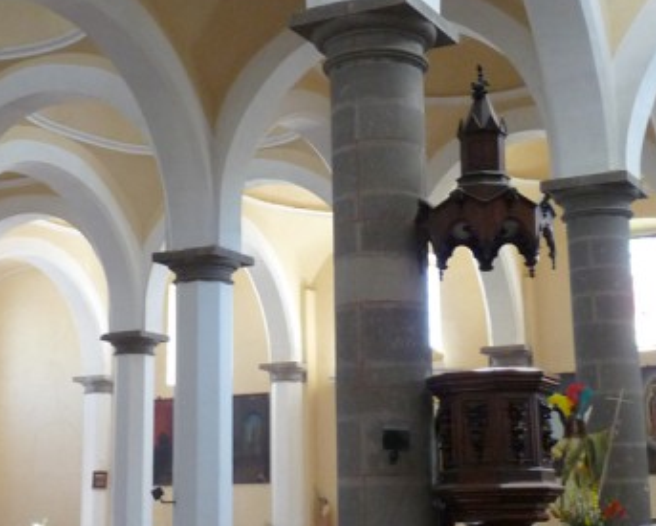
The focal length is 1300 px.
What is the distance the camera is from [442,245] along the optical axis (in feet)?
25.4

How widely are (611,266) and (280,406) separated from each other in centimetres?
1229

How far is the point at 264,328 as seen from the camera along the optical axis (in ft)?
81.7

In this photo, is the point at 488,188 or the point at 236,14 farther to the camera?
the point at 236,14

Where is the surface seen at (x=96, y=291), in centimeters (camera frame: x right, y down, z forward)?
(-465, 57, 2623)

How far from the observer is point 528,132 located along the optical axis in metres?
17.4

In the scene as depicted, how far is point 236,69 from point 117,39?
1518 millimetres

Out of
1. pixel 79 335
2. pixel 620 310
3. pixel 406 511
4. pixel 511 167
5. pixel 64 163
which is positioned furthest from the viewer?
pixel 79 335

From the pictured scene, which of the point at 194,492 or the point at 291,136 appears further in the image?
the point at 291,136

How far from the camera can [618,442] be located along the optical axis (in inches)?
482

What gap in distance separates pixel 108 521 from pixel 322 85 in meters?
12.1

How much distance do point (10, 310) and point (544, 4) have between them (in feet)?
61.5

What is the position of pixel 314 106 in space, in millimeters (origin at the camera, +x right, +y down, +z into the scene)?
(-167, -1962, 16225)

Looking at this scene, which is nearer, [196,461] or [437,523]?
[437,523]

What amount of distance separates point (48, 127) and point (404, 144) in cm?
1051

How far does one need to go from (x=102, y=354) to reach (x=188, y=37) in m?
13.4

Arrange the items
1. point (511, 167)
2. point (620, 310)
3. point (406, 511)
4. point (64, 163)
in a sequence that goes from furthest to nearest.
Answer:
point (511, 167), point (64, 163), point (620, 310), point (406, 511)

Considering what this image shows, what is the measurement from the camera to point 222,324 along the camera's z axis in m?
13.6

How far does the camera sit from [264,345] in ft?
83.2

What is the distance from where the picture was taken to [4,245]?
2521 cm

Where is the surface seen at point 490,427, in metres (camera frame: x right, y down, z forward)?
(0.93, 0.94, 7.49)

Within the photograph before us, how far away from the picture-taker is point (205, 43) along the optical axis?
1343cm

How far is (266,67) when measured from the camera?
13556mm
